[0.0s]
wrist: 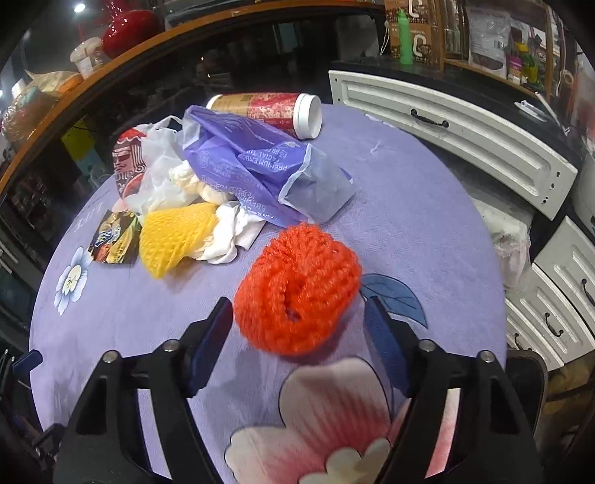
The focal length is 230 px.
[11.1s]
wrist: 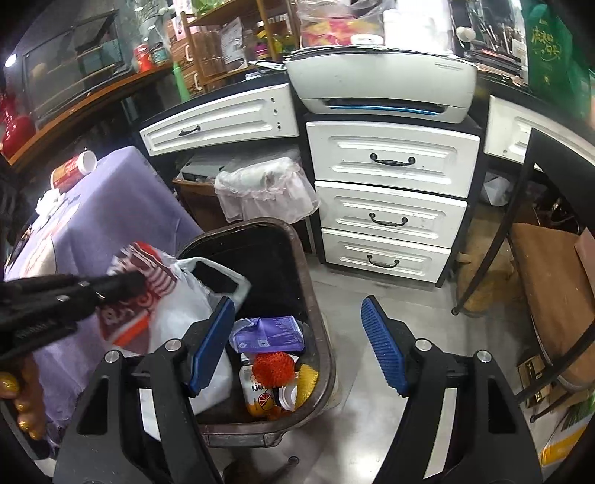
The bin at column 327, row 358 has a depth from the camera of 7.5 inches.
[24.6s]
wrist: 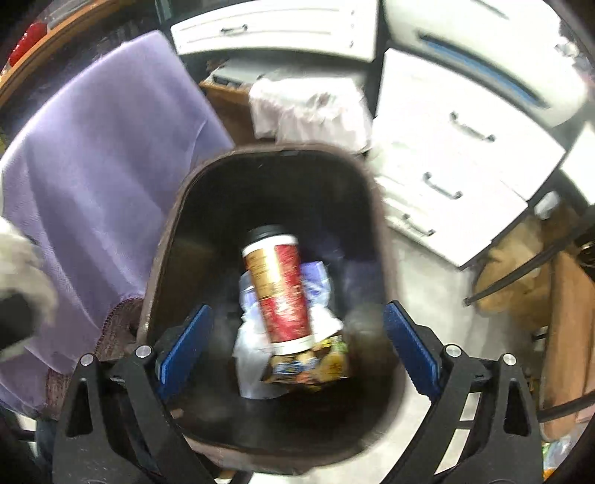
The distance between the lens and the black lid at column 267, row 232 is 12.8 inches.
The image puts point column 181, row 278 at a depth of 8.2 inches.
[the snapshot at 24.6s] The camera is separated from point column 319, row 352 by 11.5 inches.
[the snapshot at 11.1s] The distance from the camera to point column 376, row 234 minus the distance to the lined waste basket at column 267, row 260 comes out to 10.8 inches.
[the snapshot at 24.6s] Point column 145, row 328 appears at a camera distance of 5.8 inches.
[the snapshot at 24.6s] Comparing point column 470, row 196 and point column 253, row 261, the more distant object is point column 470, row 196.
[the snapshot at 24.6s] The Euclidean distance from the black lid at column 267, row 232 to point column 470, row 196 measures 19.5 inches.
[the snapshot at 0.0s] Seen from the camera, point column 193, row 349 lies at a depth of 2.8 inches.
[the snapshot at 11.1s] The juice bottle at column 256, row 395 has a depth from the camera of 14.6 inches.
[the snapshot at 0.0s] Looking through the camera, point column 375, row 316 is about 3.8 inches away.
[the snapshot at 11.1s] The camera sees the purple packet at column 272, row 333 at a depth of 16.8 inches.
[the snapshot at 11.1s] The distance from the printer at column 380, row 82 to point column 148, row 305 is 19.7 inches.
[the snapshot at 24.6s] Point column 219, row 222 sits 11.6 inches from the camera.
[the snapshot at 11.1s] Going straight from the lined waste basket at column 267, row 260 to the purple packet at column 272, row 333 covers 6.0 inches.
